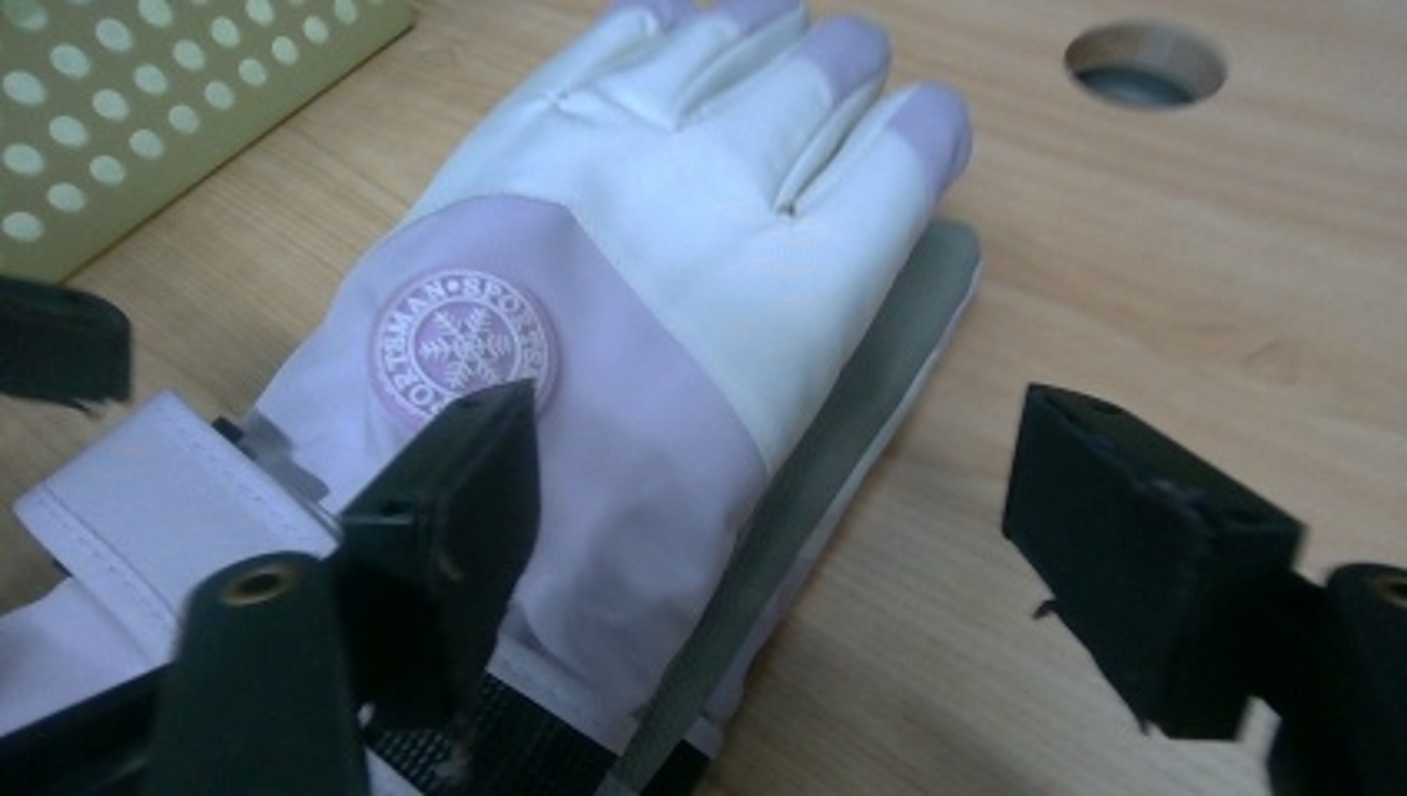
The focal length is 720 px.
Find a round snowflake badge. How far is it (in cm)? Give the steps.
Position in the image: (462, 339)
Opposite edges: (374, 357), (544, 328)
Span in the image = √((544 − 374)² + (357 − 328)²) = 172 px
Actual span ≈ 2.7 cm
Distance from the camera = focal length × actual span ÷ span in the image = 720 × 2.7 ÷ 172 = 11.3 cm
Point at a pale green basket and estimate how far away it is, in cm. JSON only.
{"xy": [147, 84], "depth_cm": 23.7}
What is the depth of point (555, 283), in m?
0.126
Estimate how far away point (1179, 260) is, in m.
0.199
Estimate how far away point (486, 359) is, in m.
0.110
